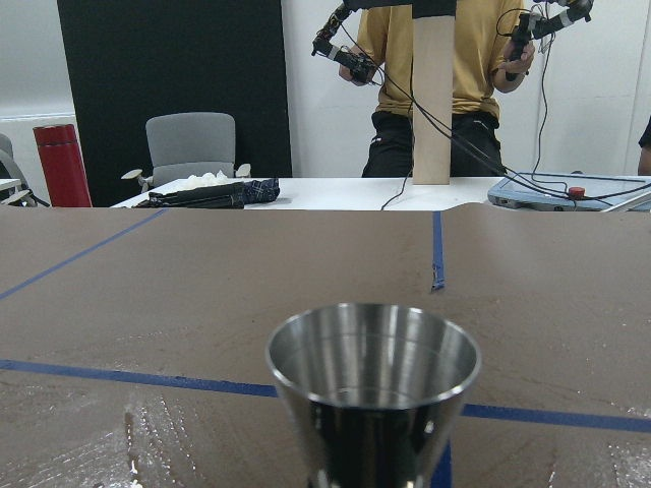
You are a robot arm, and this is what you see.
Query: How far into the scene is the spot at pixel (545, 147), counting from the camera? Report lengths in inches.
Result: approx. 92.2 in
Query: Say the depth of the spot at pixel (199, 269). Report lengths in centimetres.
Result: approx. 48.8 cm
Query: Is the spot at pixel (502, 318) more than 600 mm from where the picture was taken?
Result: no
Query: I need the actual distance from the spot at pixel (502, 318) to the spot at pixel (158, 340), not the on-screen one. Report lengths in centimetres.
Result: approx. 26.3 cm
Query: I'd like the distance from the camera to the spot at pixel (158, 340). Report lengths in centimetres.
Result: approx. 35.8 cm
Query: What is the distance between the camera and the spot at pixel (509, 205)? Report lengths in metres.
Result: approx. 0.992 m
